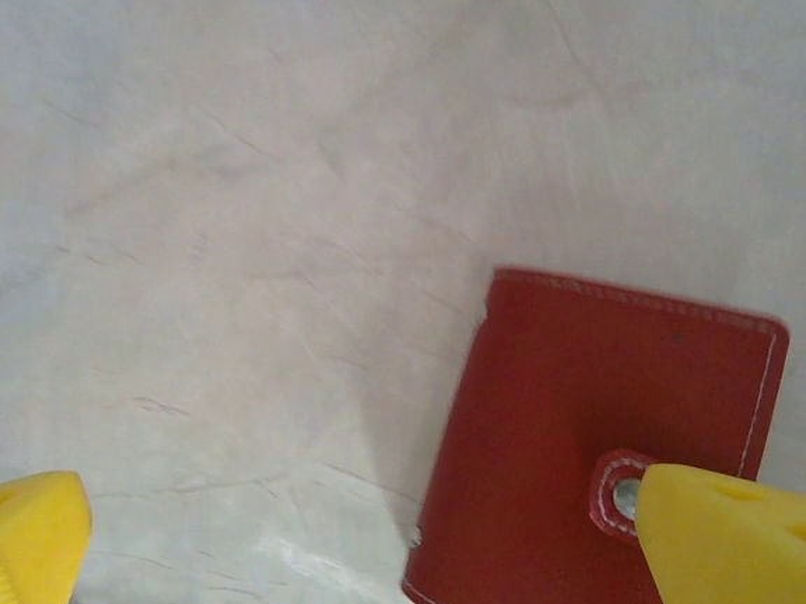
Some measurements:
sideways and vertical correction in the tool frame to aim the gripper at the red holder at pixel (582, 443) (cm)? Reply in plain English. The in-plane displacement from the gripper axis to the red holder at pixel (582, 443) amounts to 6.1 centimetres right and 3.1 centimetres down.
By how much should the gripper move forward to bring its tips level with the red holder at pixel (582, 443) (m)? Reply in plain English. Along the tool axis, the red holder at pixel (582, 443) sits beyond the tool tip by 0.048 metres.
